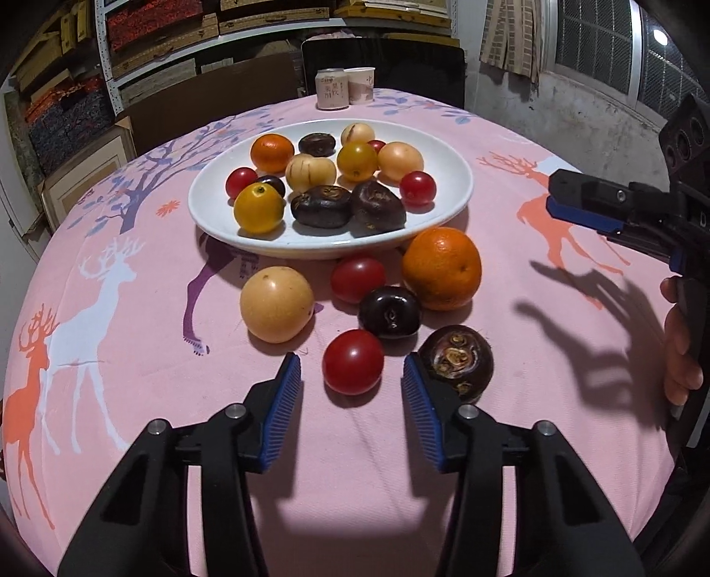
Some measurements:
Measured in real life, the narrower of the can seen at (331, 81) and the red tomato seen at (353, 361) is the red tomato.
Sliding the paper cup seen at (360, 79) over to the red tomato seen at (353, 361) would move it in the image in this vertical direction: down.
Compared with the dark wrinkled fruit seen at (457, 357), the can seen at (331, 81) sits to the left in the photo.
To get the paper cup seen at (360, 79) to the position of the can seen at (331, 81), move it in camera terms 0.058 metres to the left, 0.029 metres down and 0.024 metres back.
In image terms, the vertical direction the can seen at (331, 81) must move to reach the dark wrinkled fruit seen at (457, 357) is down.
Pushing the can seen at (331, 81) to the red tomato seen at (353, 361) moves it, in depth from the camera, closer
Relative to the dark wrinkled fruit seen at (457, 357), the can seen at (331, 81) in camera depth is farther.
